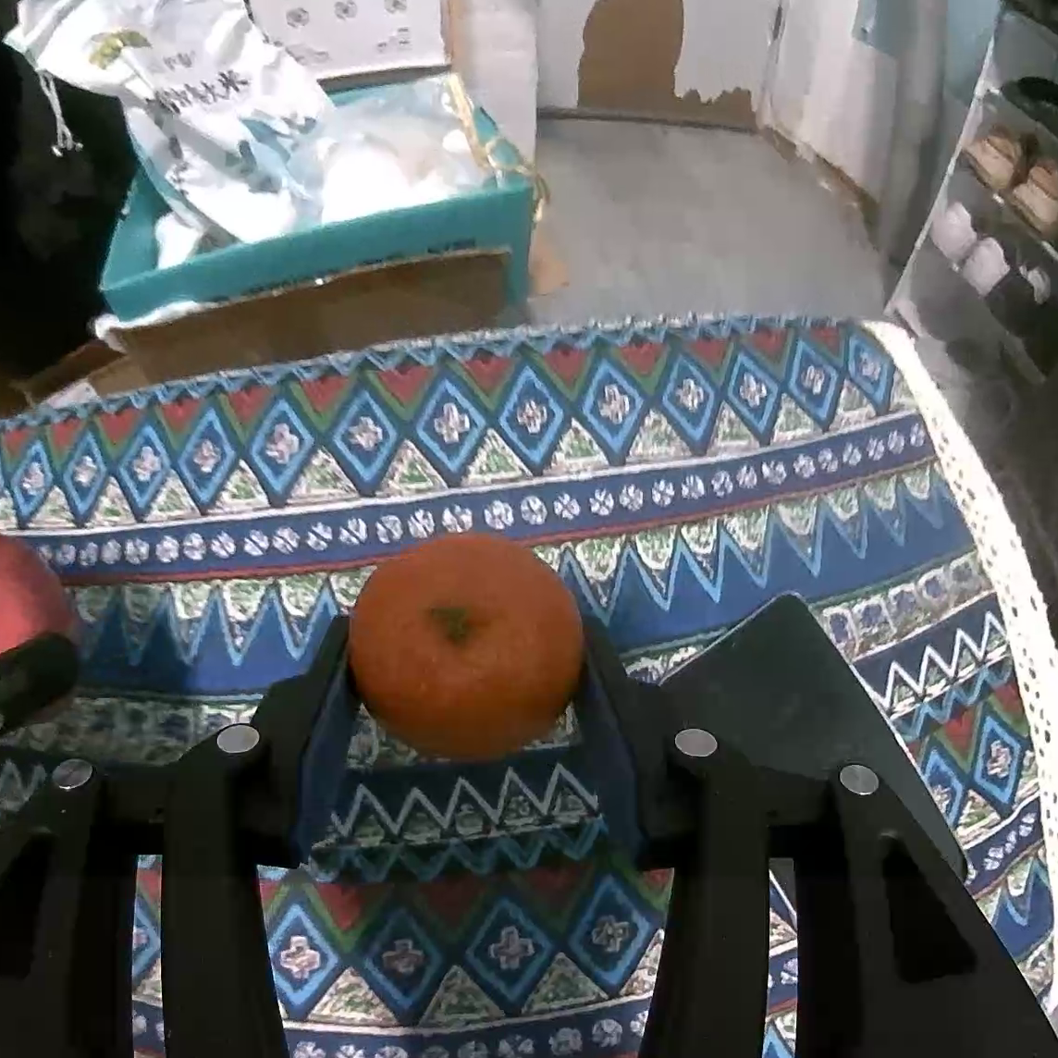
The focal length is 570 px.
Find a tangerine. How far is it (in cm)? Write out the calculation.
Pixel: (466, 633)
Edges: (348, 646), (582, 646)
Size in pixels = 582 - 348 = 234 px
Actual size ≈ 4.1 cm
Distance from the camera = focal length · actual size / size in pixels = 570 · 4.1 / 234 = 10.0 cm
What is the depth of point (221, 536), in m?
0.224
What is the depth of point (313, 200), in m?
0.405
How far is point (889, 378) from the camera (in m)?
0.227
